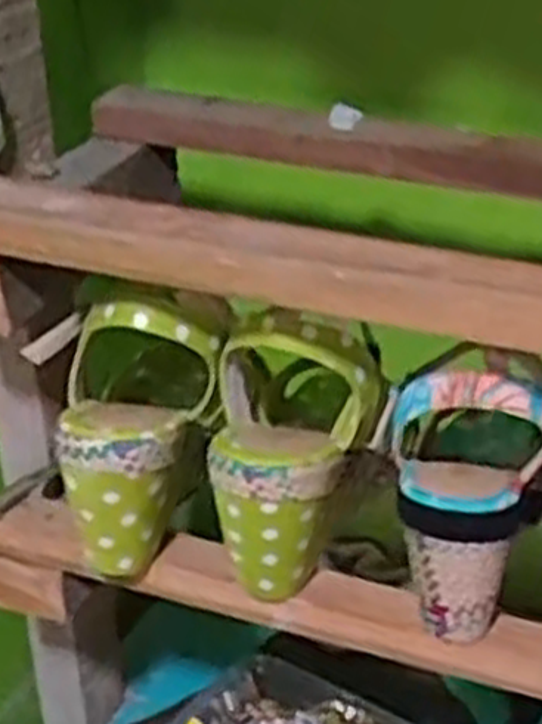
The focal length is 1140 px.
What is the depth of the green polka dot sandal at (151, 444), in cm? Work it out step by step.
Edge pixels: (178, 293), (109, 579)
Real size ≈ 15.0 cm
Apparent size = √((178 - 109)² + (579 - 293)²) = 294 px
Distance = focal length · real size / apparent size = 1140 · 15.0 / 294 = 58.2 cm
